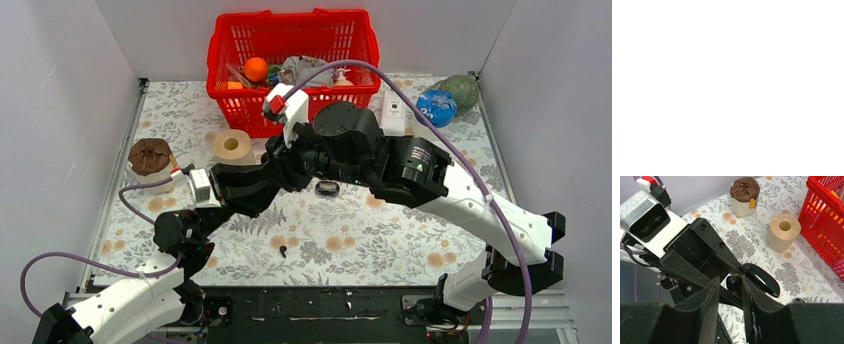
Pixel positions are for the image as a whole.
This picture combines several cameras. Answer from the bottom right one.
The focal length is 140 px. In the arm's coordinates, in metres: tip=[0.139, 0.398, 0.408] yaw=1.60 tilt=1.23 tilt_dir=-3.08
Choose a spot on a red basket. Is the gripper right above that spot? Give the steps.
Red basket: at (826, 221)
Where the gripper would land: (731, 280)
Error right in the picture: about 0.263 m
Error up in the picture: about 0.221 m
Picture right, in the arm's axes = (cos(yaw), sin(yaw)) = (cos(1.60), sin(1.60)) = (-0.029, 1.000)
Picture up, in the arm's axes = (-sin(yaw), cos(yaw)) = (-1.000, -0.029)
Move = error right * picture right + error up * picture up = 0.263 * (-0.029, 1.000) + 0.221 * (-1.000, -0.029) = (-0.229, 0.257) m
New position = tip + move = (0.139, 0.398) + (-0.229, 0.257) = (-0.090, 0.655) m
Distance to move = sqrt((-0.229)^2 + 0.257^2) = 0.344 m
Lined up (within 0.02 m)? 0.344 >= 0.02, so no
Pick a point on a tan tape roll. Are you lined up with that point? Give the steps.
Tan tape roll: at (783, 232)
Where the gripper would land: (731, 280)
Error right in the picture: about 0.151 m
Error up in the picture: about 0.225 m
Picture right, in the arm's axes = (cos(yaw), sin(yaw)) = (cos(1.60), sin(1.60)) = (-0.029, 1.000)
Picture up, in the arm's axes = (-sin(yaw), cos(yaw)) = (-1.000, -0.029)
Move = error right * picture right + error up * picture up = 0.151 * (-0.029, 1.000) + 0.225 * (-1.000, -0.029) = (-0.229, 0.144) m
New position = tip + move = (0.139, 0.398) + (-0.229, 0.144) = (-0.090, 0.542) m
Distance to move = sqrt((-0.229)^2 + 0.144^2) = 0.271 m
Lined up (within 0.02 m)? 0.271 >= 0.02, so no
